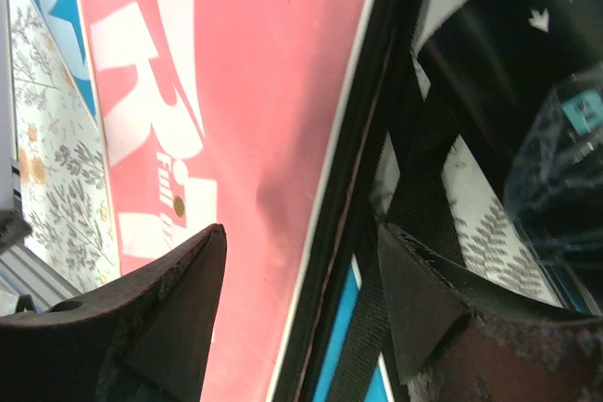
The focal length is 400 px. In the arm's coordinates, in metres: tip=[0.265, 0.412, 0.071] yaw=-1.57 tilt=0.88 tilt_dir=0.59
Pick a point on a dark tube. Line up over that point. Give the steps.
Dark tube: at (555, 78)
Spot straight below the gripper: (325, 222)
Error right in the image ~ 0.077 m
Error up in the image ~ 0.052 m
Image right, in the arm's axes = (cos(yaw), sin(yaw)) = (cos(-1.57), sin(-1.57)) = (0.001, -1.000)
Image up, in the arm's axes = (-sin(yaw), cos(yaw)) = (1.000, 0.001)
Move = error right * image right + error up * image up = 0.077 * (0.001, -1.000) + 0.052 * (1.000, 0.001) = (0.052, -0.077) m
New position = tip + move = (0.265, 0.412) + (0.052, -0.077) = (0.317, 0.335) m
Length of the move = sqrt(0.052**2 + (-0.077)**2) = 0.093 m
Lined up to begin with (within 0.02 m)? 0.093 >= 0.02, so no
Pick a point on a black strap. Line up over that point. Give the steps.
Black strap: at (416, 170)
Spot straight below the gripper: (325, 222)
Error right in the image ~ 0.022 m
Error up in the image ~ 0.018 m
Image right, in the arm's axes = (cos(yaw), sin(yaw)) = (cos(-1.57), sin(-1.57)) = (0.001, -1.000)
Image up, in the arm's axes = (-sin(yaw), cos(yaw)) = (1.000, 0.001)
Move = error right * image right + error up * image up = 0.022 * (0.001, -1.000) + 0.018 * (1.000, 0.001) = (0.018, -0.022) m
New position = tip + move = (0.265, 0.412) + (0.018, -0.022) = (0.283, 0.390) m
Length of the move = sqrt(0.018**2 + (-0.022)**2) = 0.028 m
Lined up to begin with (within 0.02 m)? 0.028 >= 0.02, so no
